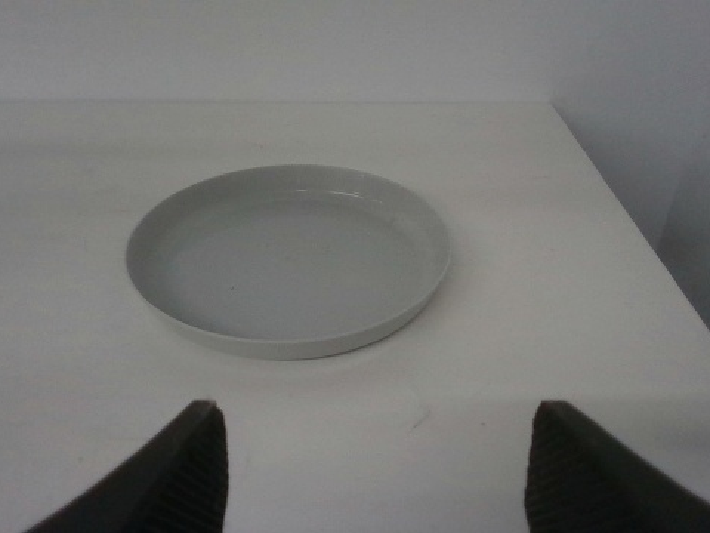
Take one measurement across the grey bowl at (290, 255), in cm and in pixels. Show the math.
Actual size ≈ 18.3 cm
Edge pixels: (126, 262), (450, 262)
Apparent size = 450 - 126 = 324 px
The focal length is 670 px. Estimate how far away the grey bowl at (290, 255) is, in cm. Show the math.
Depth = focal length × actual size / apparent size = 670 × 18.3 / 324 = 37.8 cm
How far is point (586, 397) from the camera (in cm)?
32.0
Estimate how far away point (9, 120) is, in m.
0.575
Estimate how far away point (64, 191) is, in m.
0.478
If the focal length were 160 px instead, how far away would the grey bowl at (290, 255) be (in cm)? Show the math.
Depth = focal length × actual size / apparent size = 160 × 18.3 / 324 = 9.0 cm
